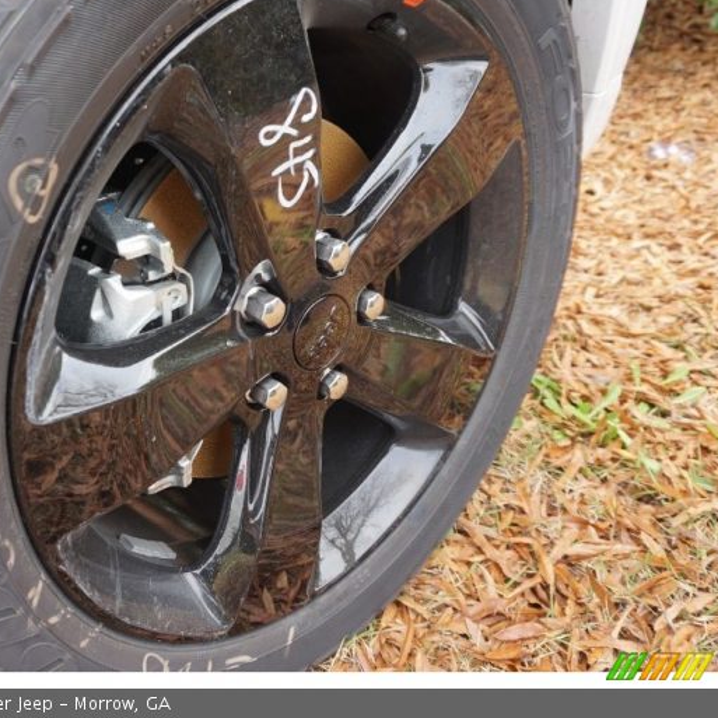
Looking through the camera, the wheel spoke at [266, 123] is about 132 centimetres away.
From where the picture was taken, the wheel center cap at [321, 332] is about 145 centimetres away.
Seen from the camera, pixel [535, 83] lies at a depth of 153 centimetres.
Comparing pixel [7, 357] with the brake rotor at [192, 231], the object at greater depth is the brake rotor at [192, 231].
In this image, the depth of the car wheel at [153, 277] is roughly 137 centimetres.
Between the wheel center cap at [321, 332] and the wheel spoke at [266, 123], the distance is 21 centimetres.
